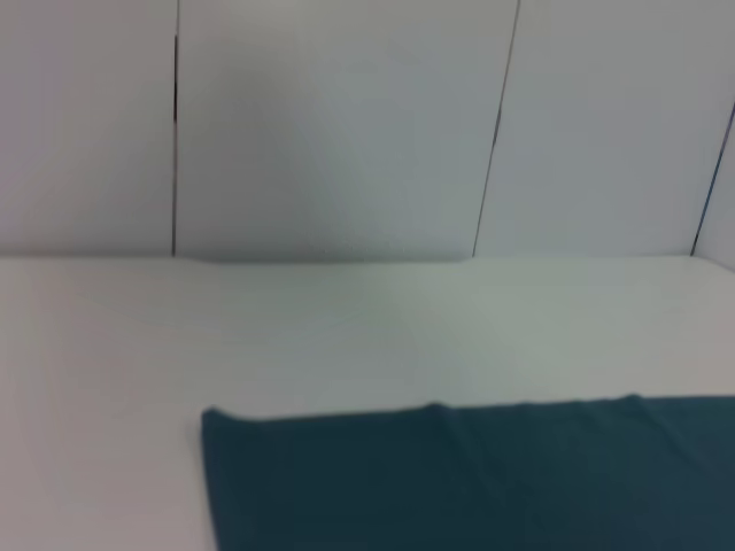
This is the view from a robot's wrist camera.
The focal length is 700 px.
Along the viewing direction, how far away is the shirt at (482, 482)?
0.472 m

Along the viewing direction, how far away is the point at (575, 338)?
0.726 m

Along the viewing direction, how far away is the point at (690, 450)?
0.541 m

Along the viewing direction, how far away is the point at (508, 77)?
0.865 m

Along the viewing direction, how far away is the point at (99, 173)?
0.764 m

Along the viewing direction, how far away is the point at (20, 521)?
0.391 m

